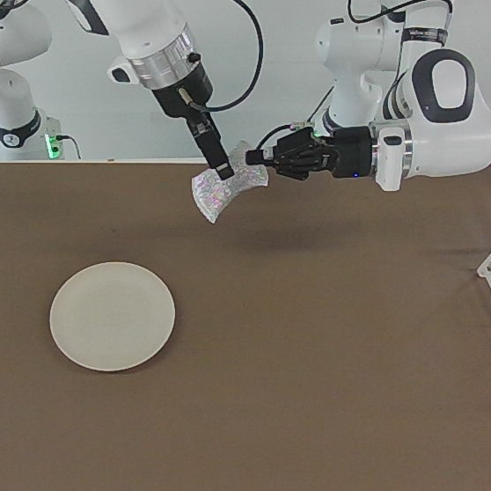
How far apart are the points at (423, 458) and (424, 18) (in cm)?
70.1
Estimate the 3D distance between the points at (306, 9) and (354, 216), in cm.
80.3
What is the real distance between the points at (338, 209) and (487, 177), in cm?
37.9
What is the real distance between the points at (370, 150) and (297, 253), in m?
0.35
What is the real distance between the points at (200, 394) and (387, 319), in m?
0.39
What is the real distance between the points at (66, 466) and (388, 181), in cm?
64.3
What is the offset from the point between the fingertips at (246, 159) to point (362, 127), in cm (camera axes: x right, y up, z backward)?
16.5, 4.2, 3.1
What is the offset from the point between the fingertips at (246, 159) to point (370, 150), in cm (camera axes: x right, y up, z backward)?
17.5, 0.6, 3.5
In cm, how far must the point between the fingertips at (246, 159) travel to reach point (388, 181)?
20.7
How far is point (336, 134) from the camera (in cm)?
78.0
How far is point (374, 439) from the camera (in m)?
0.89
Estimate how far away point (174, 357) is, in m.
0.96
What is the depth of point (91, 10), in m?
0.64
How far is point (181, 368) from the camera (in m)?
0.95
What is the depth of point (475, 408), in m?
0.92
